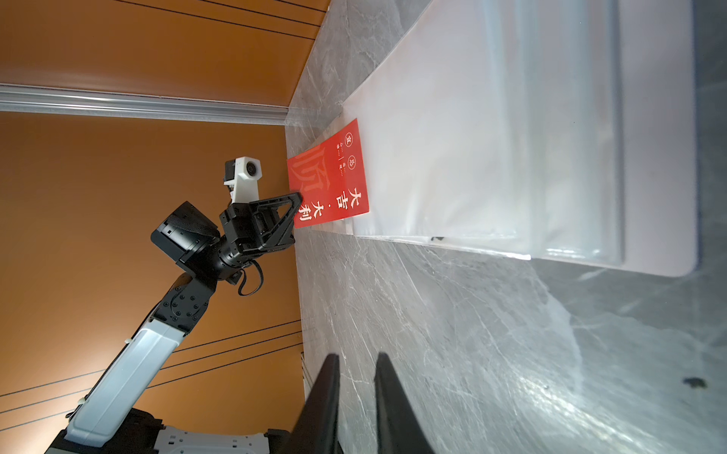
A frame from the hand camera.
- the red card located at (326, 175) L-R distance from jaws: 0.038 meters to the left
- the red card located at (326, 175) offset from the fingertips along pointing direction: 0.240 meters
